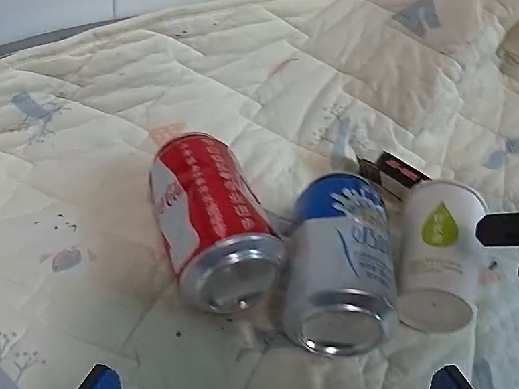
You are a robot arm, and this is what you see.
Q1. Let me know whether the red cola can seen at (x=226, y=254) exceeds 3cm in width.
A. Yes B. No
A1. A. Yes

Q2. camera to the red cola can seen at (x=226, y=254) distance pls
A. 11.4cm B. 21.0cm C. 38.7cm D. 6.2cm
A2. B. 21.0cm

